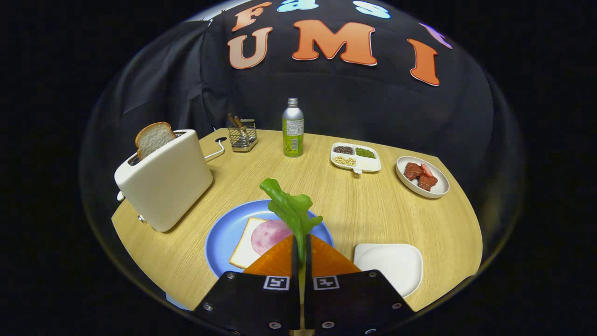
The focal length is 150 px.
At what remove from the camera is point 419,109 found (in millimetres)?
467

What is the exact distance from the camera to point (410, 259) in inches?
6.86

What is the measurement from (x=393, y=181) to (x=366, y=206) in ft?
0.484

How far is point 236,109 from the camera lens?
823mm

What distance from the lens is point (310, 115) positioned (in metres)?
0.676

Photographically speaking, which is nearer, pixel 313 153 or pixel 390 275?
pixel 390 275

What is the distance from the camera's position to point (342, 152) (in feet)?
1.597

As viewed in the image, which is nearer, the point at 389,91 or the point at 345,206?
the point at 345,206

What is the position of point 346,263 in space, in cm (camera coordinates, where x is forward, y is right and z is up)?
(8.7, 3.1, -7.2)

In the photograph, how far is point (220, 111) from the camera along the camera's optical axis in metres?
0.858

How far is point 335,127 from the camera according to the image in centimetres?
67.3

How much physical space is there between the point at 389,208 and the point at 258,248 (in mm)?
282

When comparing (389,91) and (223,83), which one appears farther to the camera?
(223,83)

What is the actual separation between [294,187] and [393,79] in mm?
635

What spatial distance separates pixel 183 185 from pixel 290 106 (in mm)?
347

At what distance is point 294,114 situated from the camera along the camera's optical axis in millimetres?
388

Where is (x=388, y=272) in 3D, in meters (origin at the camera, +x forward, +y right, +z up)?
(0.163, 0.138, -0.180)
